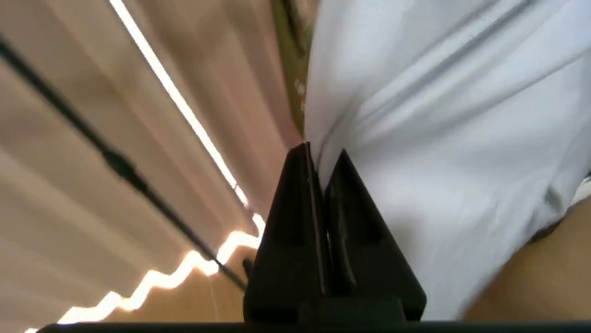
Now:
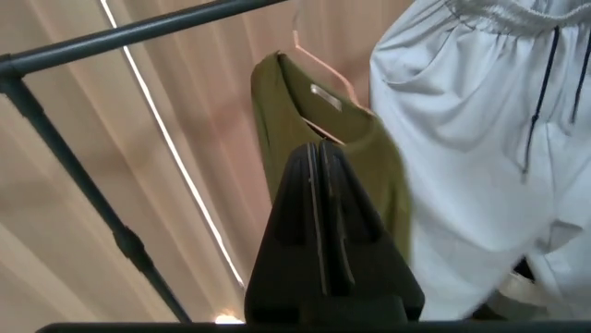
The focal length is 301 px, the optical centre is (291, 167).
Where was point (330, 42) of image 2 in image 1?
out of view
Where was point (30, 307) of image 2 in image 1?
[56, 229]
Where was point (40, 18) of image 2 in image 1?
out of view
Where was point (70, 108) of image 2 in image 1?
[40, 28]
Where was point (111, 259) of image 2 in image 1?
[119, 185]
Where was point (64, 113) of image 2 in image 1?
[35, 34]
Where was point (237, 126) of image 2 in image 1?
[226, 42]
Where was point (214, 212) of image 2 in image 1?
[212, 136]
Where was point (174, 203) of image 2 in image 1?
[170, 129]
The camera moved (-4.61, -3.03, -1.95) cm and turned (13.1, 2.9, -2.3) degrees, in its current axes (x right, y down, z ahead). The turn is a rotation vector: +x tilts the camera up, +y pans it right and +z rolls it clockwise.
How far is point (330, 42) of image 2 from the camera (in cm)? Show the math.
Match in image 1: out of view, so can't triangulate
Depth by eye ≈ 75.0 cm
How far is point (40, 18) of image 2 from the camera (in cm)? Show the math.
Match in image 1: out of view, so can't triangulate
Depth by eye ≈ 52.7 cm
